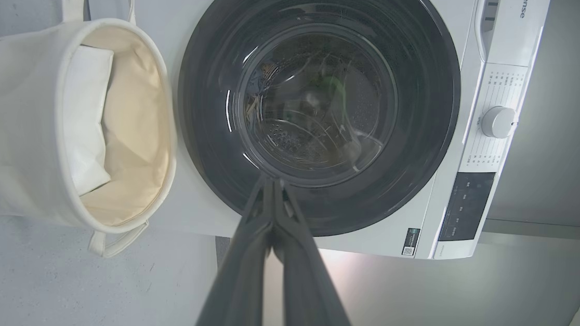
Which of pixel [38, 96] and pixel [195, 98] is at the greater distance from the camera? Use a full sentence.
Seen from the camera, of pixel [38, 96] and pixel [195, 98] the further one is pixel [195, 98].
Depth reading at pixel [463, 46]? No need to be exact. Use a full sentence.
The range from the camera to pixel [463, 46] is 35cm.
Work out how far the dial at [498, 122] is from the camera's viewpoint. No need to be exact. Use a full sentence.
The dial at [498, 122] has a depth from the camera of 37cm.
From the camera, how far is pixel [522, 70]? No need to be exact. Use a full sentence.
Pixel [522, 70] is at a depth of 35cm.
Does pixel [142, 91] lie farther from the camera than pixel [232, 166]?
Nope
